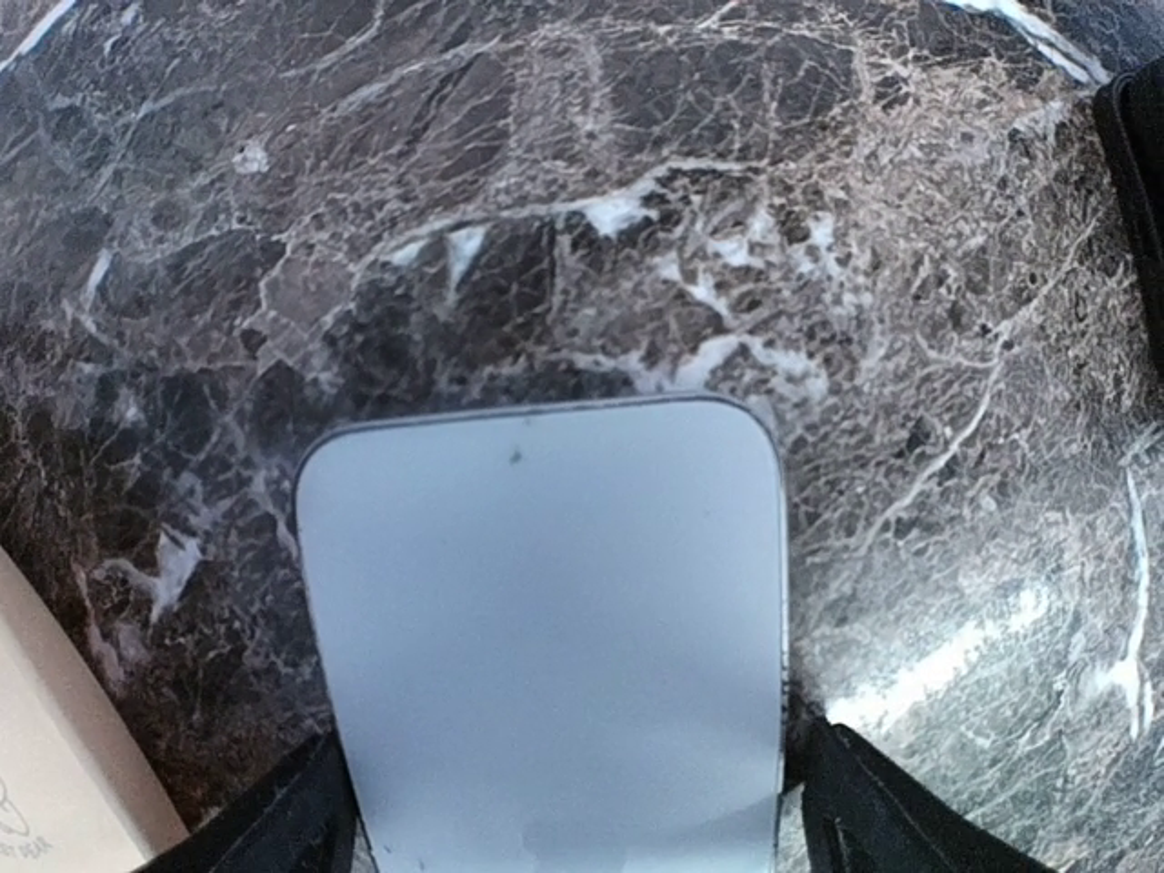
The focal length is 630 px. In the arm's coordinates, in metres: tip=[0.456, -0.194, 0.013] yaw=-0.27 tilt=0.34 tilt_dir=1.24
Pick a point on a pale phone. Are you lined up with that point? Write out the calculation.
Pale phone: pixel (548, 637)
Spot straight below the gripper: (582, 769)
Error right in the image ≈ -0.004 m
Error up in the image ≈ 0.027 m
Image right, in the arm's axes = (cos(yaw), sin(yaw)) = (cos(-0.27), sin(-0.27)) = (0.964, -0.267)
Image up, in the arm's axes = (-sin(yaw), cos(yaw)) = (0.267, 0.964)
Move = error right · image right + error up · image up = -0.004 · (0.964, -0.267) + 0.027 · (0.267, 0.964) = (0.003, 0.027) m
New position = tip + move = (0.456, -0.194) + (0.003, 0.027) = (0.459, -0.167) m
Distance to move = √(0.003² + 0.027²) = 0.027 m
Lined up (within 0.02 m)? 0.027 ≥ 0.02, so no
